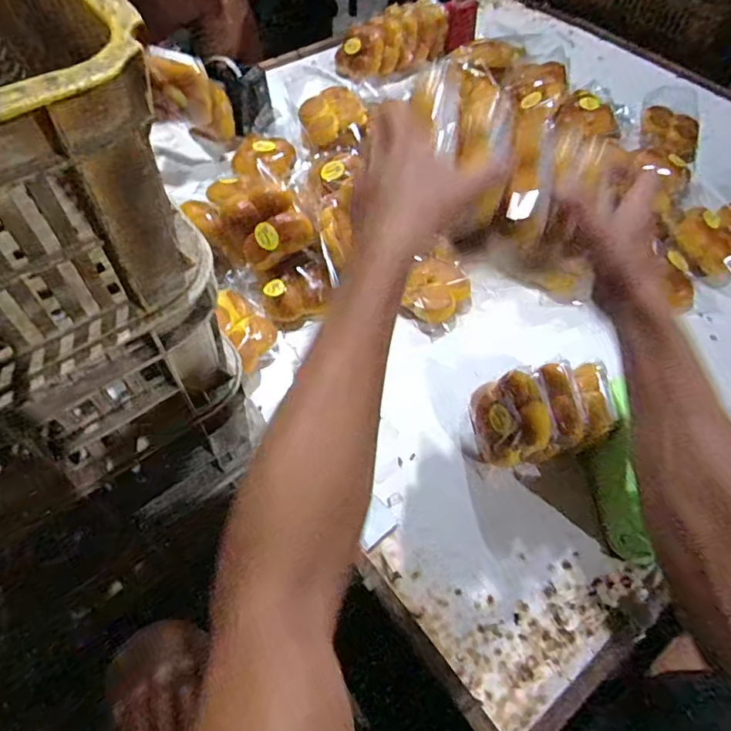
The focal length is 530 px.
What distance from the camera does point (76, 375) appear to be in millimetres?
323

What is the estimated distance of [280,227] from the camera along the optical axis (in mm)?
772

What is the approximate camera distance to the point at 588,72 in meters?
1.31

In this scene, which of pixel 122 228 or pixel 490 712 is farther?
pixel 490 712

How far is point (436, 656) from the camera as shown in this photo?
0.56 metres

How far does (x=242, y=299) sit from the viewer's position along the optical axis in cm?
75.0

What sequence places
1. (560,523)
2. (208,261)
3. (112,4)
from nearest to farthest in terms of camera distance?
(112,4) → (208,261) → (560,523)

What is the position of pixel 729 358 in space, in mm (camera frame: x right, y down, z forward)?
(542, -10, 788)

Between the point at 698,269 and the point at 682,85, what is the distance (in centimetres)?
62.4

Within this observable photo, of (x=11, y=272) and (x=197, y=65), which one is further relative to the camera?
(x=197, y=65)

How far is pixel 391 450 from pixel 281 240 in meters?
0.34

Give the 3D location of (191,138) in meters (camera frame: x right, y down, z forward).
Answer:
(-0.337, -0.440, 1.026)

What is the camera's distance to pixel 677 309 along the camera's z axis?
2.721ft

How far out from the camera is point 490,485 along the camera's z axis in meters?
0.67

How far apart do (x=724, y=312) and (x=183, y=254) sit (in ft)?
2.72

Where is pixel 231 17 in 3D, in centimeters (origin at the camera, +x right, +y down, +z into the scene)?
(-22.3, -58.1, 88.4)

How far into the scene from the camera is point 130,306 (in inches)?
12.42

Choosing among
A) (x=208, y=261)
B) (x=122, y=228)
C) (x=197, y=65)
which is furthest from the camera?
(x=197, y=65)

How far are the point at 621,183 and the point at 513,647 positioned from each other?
729 millimetres

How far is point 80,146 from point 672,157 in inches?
40.49

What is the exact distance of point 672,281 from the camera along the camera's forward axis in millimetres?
830

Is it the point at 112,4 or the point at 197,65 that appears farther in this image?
the point at 197,65

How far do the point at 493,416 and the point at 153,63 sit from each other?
74.8cm
